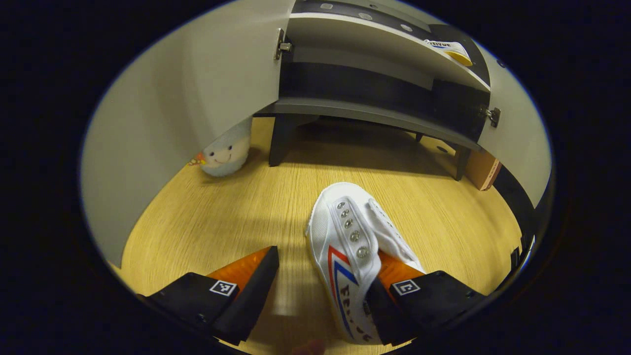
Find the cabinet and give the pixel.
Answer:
[374, 79]

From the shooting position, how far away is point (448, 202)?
0.220 metres

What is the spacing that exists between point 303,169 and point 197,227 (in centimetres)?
19.9

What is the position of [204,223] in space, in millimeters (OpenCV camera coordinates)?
(-149, 66, 169)

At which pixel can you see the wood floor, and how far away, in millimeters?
[222,216], 182 millimeters

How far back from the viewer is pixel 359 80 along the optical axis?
291 millimetres

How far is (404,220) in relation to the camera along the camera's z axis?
0.193 metres

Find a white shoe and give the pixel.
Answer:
(352, 246)

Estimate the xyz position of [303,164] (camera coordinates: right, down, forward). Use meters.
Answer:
(-0.020, -0.031, 0.277)

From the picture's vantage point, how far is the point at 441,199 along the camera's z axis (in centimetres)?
22.7

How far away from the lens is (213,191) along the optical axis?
21.4 centimetres

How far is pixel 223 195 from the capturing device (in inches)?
8.23

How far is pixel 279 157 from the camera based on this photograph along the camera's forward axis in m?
0.276

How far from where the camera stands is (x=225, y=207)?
0.193m
